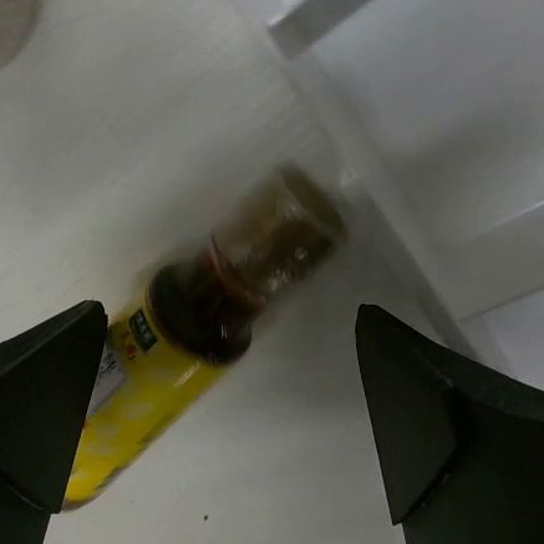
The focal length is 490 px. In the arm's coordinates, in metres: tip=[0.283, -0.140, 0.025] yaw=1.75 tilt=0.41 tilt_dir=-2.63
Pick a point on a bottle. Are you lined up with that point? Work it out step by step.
Bottle: at (182, 332)
Spot straight below the gripper: (228, 314)
Gap right in the picture ≈ -0.010 m
Gap up in the picture ≈ 0.003 m
Picture right, in the arm's axes = (cos(yaw), sin(yaw)) = (cos(1.75), sin(1.75)) = (-0.178, 0.984)
Picture up, in the arm's axes = (-sin(yaw), cos(yaw)) = (-0.984, -0.178)
Move = gap right × picture right + gap up × picture up = -0.010 × (-0.178, 0.984) + 0.003 × (-0.984, -0.178) = (-0.001, -0.010) m
Goal = tip + move = (0.283, -0.140) + (-0.001, -0.010) = (0.282, -0.150) m
Length of the move = √((-0.001)² + (-0.010)²) = 0.010 m
Lined up (within 0.02 m)? 0.010 < 0.02, so yes
